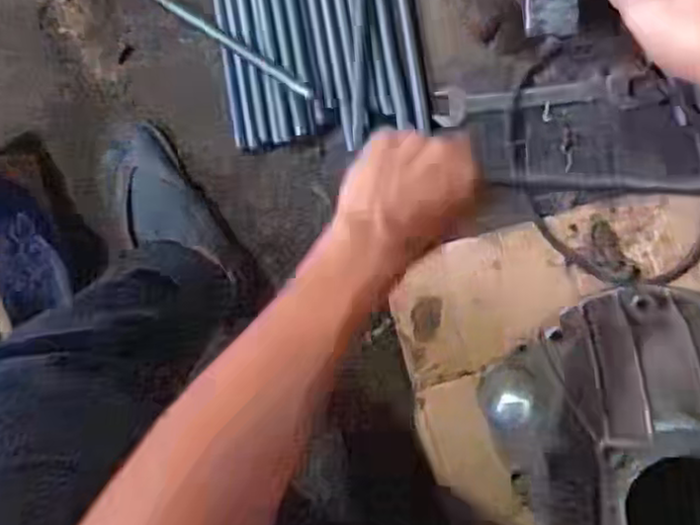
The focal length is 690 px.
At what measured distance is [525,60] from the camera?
738mm

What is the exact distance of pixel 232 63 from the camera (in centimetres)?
77.6

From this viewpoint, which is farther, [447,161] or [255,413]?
[447,161]

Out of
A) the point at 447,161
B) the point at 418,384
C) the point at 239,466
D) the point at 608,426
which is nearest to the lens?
the point at 239,466

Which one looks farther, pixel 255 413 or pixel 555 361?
pixel 555 361

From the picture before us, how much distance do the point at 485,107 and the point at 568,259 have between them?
0.635 ft

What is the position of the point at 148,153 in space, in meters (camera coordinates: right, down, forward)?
(-0.233, -0.131, 0.800)

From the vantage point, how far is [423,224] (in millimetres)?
423

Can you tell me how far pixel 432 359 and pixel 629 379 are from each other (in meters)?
0.22

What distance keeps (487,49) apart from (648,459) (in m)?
0.43

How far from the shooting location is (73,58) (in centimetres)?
83.2

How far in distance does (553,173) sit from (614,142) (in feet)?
0.25

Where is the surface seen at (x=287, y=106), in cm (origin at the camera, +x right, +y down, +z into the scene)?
(-7.1, -18.2, 77.2)

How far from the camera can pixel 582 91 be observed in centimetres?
73.6

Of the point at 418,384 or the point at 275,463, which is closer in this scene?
the point at 275,463

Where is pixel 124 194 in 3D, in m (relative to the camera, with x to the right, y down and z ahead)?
(-0.257, -0.084, 0.796)

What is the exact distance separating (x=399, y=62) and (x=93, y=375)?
0.46 metres

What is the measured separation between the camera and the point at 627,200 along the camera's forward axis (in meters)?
0.76

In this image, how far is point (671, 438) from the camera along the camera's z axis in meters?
0.64

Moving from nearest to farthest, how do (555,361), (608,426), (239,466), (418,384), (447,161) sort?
(239,466) < (447,161) < (608,426) < (555,361) < (418,384)

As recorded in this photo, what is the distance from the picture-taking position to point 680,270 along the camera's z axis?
2.491 ft

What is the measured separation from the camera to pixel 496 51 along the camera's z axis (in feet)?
2.42

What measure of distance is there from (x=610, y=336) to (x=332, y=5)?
469 mm
